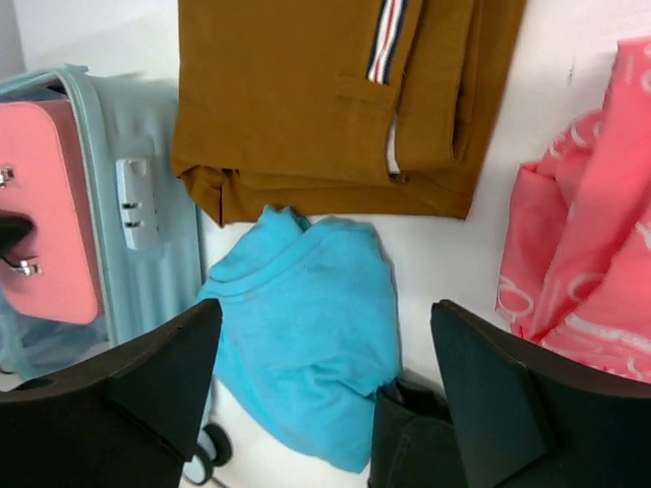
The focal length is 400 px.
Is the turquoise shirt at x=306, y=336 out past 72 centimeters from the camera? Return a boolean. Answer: false
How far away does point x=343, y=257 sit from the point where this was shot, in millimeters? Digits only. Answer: 310
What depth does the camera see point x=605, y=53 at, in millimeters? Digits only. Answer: 207
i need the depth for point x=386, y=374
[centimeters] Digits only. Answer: 32.1
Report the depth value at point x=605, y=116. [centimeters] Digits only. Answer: 15.7
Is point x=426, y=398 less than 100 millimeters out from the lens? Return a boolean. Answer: false
